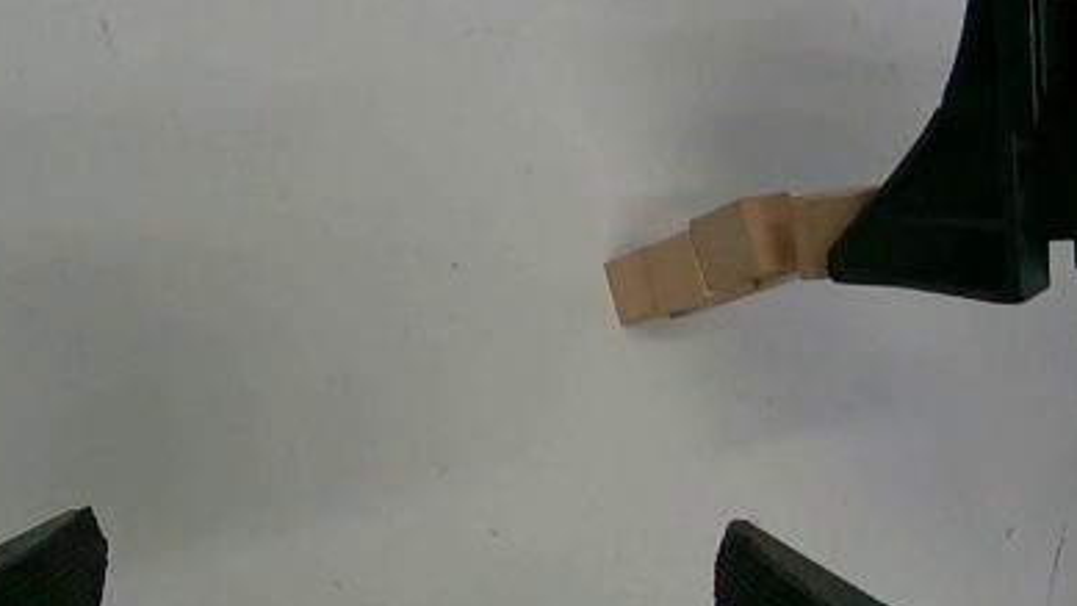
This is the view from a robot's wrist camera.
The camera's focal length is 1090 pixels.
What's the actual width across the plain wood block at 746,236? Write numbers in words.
four centimetres
